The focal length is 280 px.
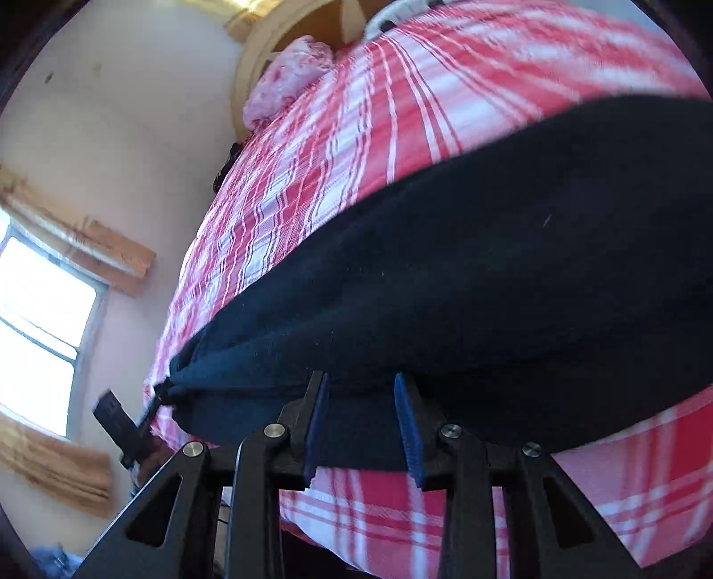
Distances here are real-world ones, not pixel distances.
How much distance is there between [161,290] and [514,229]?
1789 millimetres

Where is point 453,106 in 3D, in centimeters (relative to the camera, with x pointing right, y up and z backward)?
(8.6, 18.5, -19.2)

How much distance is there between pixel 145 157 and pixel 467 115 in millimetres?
2264

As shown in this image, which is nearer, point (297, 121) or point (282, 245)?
point (282, 245)

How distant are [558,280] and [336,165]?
0.285 metres

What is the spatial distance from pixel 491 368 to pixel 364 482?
0.298ft

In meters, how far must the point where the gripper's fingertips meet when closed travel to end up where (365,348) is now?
0.019

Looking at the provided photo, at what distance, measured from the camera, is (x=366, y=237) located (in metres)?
0.169

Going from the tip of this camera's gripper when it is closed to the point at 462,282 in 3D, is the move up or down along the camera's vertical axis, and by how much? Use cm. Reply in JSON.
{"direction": "up", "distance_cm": 4.7}

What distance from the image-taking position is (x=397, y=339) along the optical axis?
0.131m

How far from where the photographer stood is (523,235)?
0.346ft

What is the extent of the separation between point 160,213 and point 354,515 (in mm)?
2011

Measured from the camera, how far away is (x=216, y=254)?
1.666 feet

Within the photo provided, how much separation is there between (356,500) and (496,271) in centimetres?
13.9

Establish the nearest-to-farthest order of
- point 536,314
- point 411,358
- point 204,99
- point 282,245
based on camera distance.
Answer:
point 536,314 < point 411,358 < point 282,245 < point 204,99

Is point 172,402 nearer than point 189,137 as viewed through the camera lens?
Yes

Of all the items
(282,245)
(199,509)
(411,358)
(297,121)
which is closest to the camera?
(199,509)

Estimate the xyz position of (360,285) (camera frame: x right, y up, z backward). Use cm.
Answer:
(0.0, 1.3, -16.5)

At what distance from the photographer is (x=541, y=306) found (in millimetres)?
97

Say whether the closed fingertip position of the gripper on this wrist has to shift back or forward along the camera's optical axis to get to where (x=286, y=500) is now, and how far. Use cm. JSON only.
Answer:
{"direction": "forward", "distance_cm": 2.5}

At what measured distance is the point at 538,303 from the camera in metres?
0.097

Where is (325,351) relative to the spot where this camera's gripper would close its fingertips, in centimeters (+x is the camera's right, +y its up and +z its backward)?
(-2.1, 1.0, -3.0)

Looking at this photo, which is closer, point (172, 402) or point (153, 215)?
point (172, 402)

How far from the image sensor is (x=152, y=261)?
125.3 cm

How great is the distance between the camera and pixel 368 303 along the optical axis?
0.151m

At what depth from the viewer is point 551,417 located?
0.090 m

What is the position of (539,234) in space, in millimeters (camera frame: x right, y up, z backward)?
(80, 32, -100)
